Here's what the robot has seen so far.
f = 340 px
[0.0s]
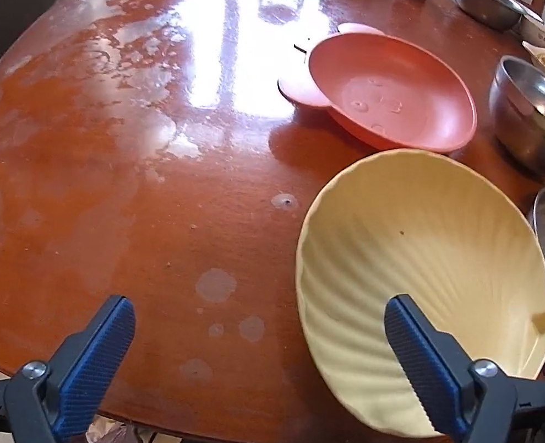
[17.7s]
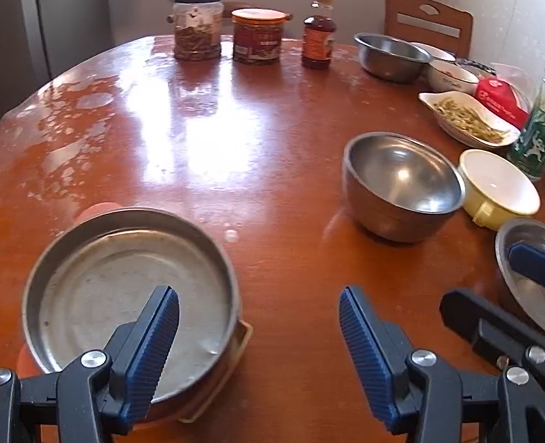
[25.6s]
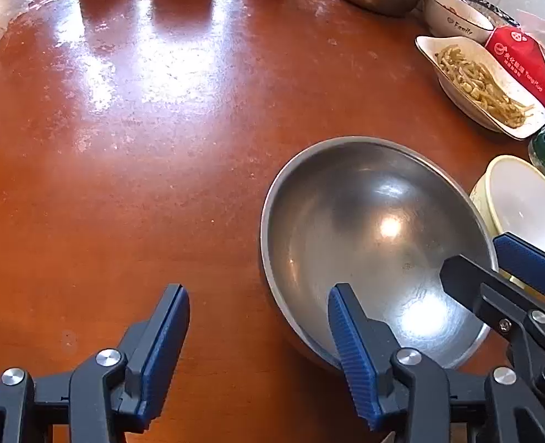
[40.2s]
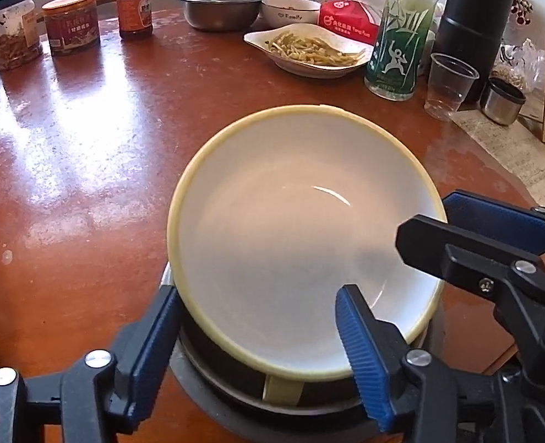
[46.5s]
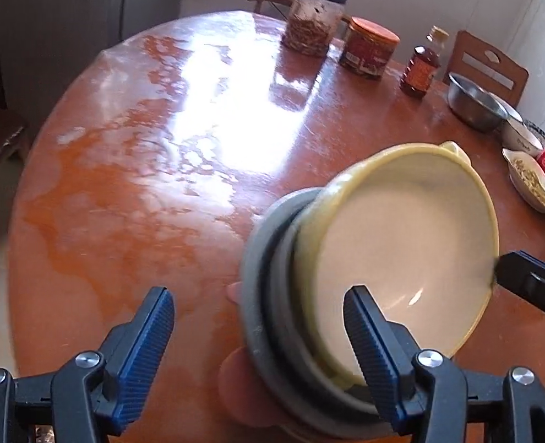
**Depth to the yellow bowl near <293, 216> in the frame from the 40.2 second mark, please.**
About 15.6 cm.

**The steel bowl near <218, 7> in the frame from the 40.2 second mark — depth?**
About 47.5 cm.

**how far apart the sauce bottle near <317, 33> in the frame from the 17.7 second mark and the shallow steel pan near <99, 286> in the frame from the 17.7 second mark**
About 55.9 cm.

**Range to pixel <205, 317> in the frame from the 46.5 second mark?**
About 21.9 cm.

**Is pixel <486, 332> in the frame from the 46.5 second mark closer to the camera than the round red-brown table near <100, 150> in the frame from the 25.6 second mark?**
No.

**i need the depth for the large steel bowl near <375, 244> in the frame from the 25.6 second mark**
About 16.2 cm.

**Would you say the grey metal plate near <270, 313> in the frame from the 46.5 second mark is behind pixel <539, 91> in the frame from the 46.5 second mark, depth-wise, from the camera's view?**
No.

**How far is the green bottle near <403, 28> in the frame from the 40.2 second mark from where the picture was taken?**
About 32.9 cm.

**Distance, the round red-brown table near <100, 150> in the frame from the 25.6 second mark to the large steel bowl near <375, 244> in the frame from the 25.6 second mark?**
About 18.3 cm.

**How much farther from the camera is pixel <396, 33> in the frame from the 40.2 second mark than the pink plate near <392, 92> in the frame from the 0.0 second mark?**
8.5 cm.

